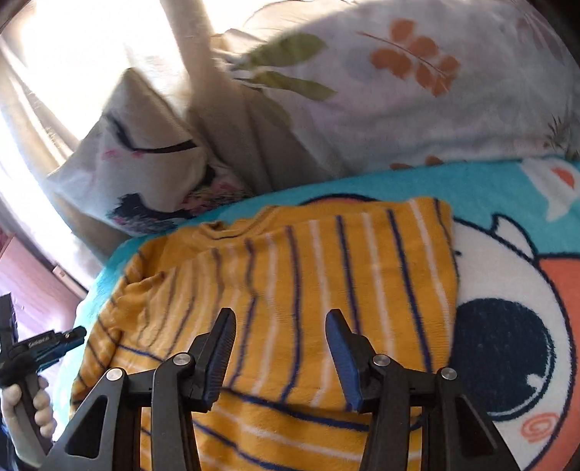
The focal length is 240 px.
Estimate the distance from the camera to the blanket at (360, 183).
28.1 cm
How far from the camera would you say the leaf-print pillow at (398, 102) is?
19.8 cm
Of the garment at (321, 264) and pixel (109, 172), which one is farther from the camera?
pixel (109, 172)
In this photo, does pixel (243, 139) lie less than 18 cm from the point the shot was taken from?
no
